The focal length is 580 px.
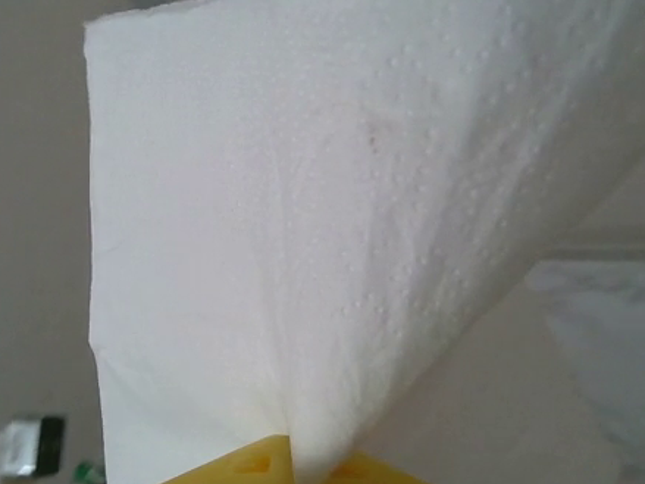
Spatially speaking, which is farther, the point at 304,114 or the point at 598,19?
the point at 304,114

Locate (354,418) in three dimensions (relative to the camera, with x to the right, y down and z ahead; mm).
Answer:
(4, 23, 76)

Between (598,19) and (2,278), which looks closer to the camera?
(598,19)

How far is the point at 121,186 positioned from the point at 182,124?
0.82 inches

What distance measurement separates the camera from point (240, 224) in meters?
0.10

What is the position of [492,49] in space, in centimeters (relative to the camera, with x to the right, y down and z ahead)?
(1.9, -2.2, 6.6)

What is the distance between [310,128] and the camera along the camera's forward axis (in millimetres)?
84

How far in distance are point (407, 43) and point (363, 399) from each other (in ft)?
0.15

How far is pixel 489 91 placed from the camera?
6.8cm

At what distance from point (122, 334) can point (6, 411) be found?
70.0cm

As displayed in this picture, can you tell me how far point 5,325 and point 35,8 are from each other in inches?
15.54

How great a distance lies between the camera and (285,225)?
0.289 feet

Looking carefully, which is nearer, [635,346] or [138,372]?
[138,372]

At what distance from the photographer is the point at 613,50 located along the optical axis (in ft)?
0.21

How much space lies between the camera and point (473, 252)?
0.240 ft

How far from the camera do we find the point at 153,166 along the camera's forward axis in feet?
0.36

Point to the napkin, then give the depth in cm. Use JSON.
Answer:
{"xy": [384, 212], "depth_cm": 7.6}

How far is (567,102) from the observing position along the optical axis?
6.7 centimetres
